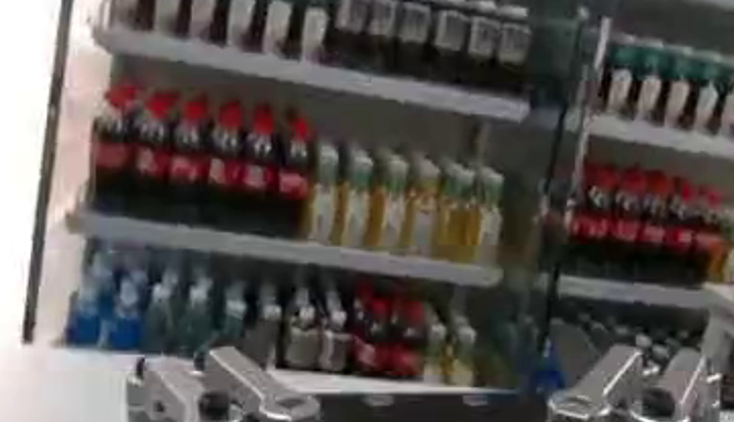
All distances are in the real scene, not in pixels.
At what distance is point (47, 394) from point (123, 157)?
828 millimetres

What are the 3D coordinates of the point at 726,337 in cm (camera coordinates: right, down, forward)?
(72.4, 25.3, 135.7)

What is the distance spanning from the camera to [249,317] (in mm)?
1395

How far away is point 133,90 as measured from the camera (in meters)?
1.408

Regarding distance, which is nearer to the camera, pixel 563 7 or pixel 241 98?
pixel 563 7

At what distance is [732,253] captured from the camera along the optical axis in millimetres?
1563

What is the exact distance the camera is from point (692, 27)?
1.672m

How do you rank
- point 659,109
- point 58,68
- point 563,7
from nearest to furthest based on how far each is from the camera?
point 58,68 < point 563,7 < point 659,109

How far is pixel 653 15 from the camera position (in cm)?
162.4

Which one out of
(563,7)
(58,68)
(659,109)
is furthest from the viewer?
(659,109)

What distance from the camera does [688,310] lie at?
5.578 ft

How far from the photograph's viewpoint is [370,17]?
136.0cm

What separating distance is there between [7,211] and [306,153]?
1.016 m

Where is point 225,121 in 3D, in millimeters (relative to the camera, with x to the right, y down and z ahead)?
(-298, -190, 1409)

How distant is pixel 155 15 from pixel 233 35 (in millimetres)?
153

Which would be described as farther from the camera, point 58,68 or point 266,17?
point 266,17

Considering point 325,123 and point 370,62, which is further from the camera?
point 325,123

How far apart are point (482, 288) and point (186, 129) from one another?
2.379 feet

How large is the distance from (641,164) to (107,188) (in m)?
1.319

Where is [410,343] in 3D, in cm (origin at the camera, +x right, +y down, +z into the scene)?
(9.3, 27.8, 144.4)

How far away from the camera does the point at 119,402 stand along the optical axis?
1.770 ft

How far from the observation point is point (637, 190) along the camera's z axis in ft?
5.011

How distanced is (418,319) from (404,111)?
21.02 inches
